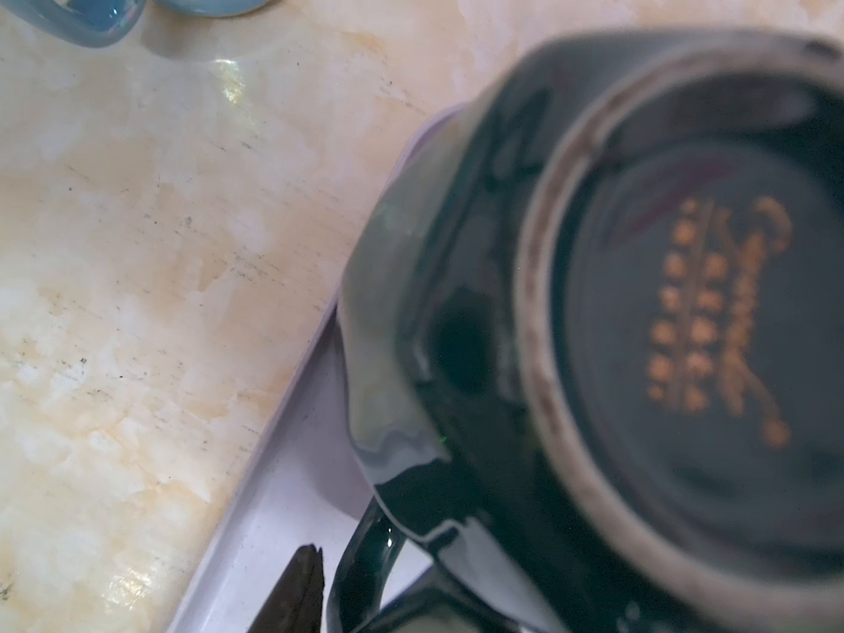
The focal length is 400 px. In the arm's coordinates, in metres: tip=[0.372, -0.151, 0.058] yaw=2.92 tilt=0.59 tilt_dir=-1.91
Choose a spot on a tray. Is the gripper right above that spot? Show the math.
Tray: at (302, 496)
Spot straight below the gripper: (377, 569)
Error right in the image ≈ -0.022 m
Error up in the image ≈ 0.007 m
Image right, in the arm's axes = (cos(yaw), sin(yaw)) = (cos(2.92), sin(2.92)) = (-0.976, 0.220)
Image up, in the arm's axes = (-sin(yaw), cos(yaw)) = (-0.220, -0.976)
Move = error right * image right + error up * image up = -0.022 * (-0.976, 0.220) + 0.007 * (-0.220, -0.976) = (0.020, -0.012) m
Target = tip + move = (0.372, -0.151) + (0.020, -0.012) = (0.392, -0.163) m
Distance to move = sqrt(0.020^2 + (-0.012)^2) = 0.023 m
Lined up (within 0.02 m)? 0.023 >= 0.02, so no
